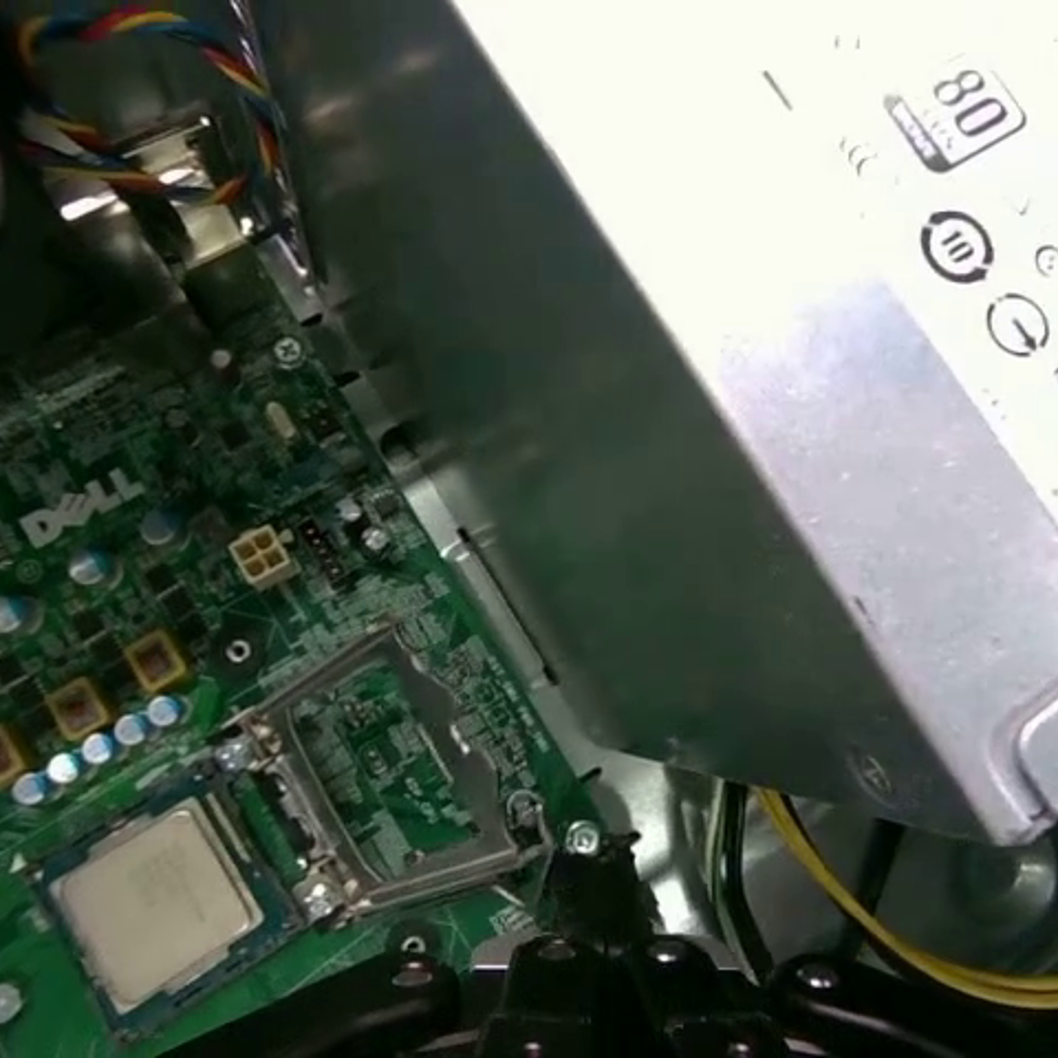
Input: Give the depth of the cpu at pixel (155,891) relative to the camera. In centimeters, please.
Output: roughly 17.8 cm
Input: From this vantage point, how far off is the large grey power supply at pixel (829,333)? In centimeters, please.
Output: roughly 7.0 cm
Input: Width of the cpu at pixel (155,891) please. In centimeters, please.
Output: roughly 3.4 cm
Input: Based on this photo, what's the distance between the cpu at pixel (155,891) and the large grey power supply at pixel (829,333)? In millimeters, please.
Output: roughly 174 mm
